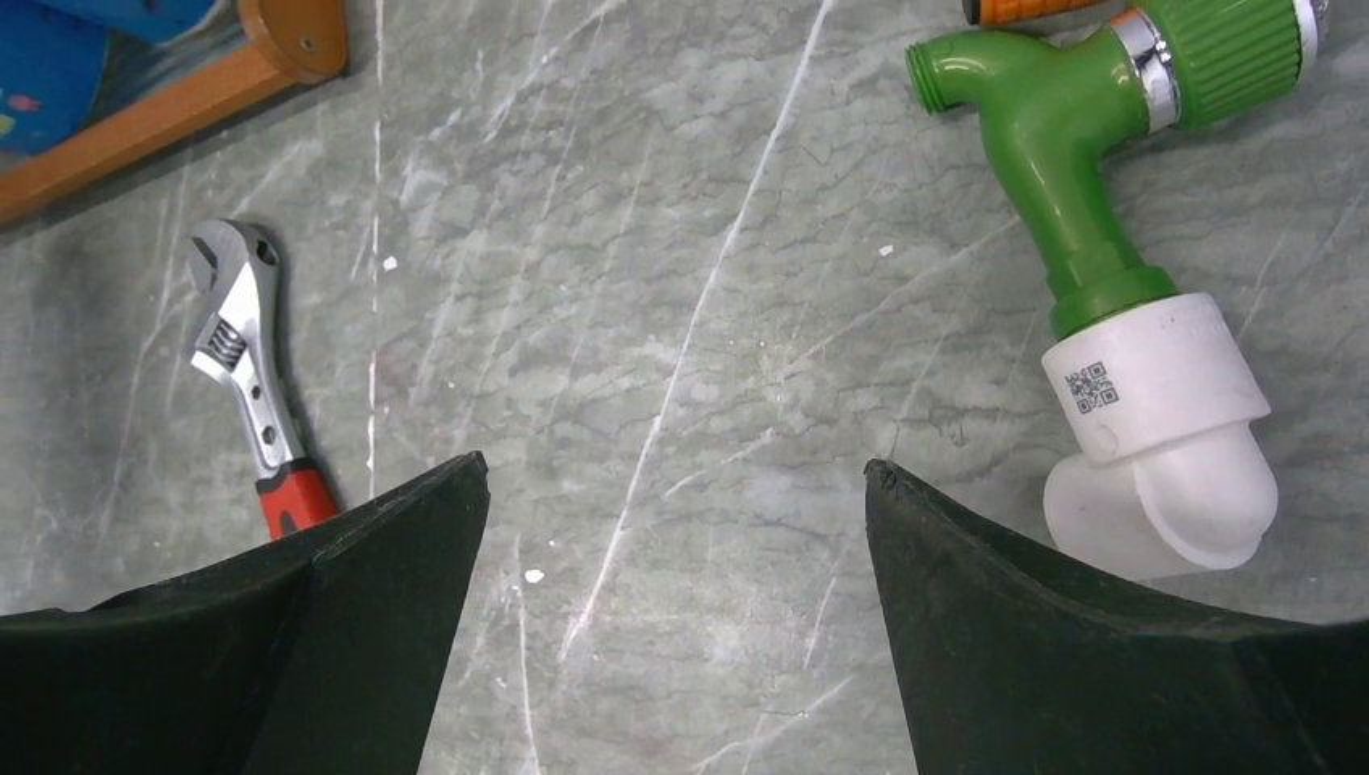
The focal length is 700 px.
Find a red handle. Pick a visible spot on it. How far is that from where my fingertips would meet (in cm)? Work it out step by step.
Where the fingertips would meet: at (670, 472), depth ≈ 14.9 cm
Red handle: at (297, 499), depth ≈ 29.4 cm
Forward = object depth - fingertip depth = 29.4 - 14.9 = 14.5 cm
Right of the fingertips ≈ -16.3 cm
Down from the fingertips ≈ 3.0 cm
Distance = √(forward² + right² + down²) = √(14.5² + (-16.3)² + 3.0²) = 22.0 cm
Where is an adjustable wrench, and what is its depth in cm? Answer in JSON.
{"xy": [234, 259], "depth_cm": 30.8}
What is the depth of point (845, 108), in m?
0.219
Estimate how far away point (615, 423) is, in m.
0.251
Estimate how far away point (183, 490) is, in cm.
34.8
